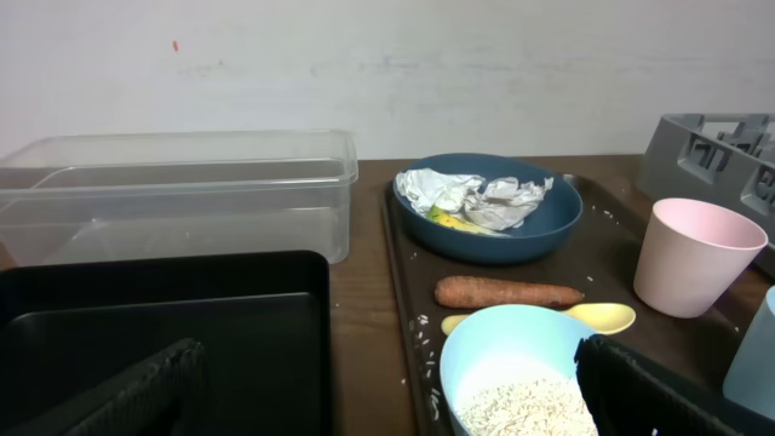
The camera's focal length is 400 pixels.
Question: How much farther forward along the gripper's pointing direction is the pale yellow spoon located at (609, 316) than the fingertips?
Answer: 0.184 meters

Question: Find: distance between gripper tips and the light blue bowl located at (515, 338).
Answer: 0.208 meters

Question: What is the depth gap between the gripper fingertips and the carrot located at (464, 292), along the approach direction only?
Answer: 0.197 meters

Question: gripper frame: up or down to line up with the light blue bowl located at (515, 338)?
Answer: down

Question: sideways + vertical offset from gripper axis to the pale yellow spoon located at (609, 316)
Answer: 0.181 meters to the right; 0.143 meters down

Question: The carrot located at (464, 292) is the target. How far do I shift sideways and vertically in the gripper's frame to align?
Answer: 0.062 meters to the right; 0.127 meters down

